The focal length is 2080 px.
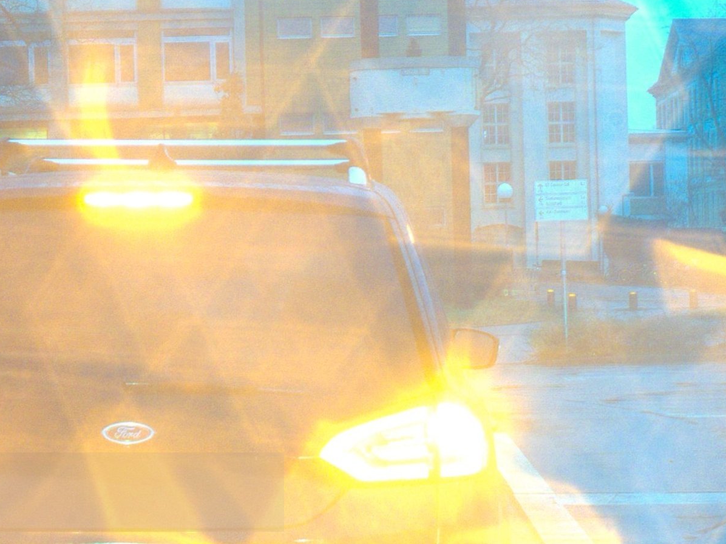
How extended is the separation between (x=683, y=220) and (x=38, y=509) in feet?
27.4

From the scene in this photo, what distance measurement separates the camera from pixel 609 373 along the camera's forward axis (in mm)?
12734

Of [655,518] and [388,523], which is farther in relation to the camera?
[655,518]

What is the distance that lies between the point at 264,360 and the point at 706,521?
8.27 meters

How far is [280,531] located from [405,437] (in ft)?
1.16

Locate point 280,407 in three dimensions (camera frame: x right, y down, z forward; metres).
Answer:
(-0.19, 0.31, 4.73)

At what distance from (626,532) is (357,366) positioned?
8006mm

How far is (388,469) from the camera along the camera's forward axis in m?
4.80

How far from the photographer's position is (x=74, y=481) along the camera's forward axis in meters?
4.71

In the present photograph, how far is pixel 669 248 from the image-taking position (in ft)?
41.3

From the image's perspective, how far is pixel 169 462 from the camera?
4730mm

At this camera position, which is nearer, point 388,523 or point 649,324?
point 388,523

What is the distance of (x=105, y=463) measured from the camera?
4.74m

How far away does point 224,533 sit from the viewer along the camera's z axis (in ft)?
15.4

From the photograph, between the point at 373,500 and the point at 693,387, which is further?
the point at 693,387

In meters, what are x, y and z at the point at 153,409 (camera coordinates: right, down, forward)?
(-0.48, 0.31, 4.76)

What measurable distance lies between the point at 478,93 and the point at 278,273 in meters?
52.3

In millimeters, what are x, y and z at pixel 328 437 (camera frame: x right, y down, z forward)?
(-80, 374, 4717)

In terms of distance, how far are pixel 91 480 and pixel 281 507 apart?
436mm

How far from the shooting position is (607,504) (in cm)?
1253

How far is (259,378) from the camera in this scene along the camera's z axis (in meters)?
4.77
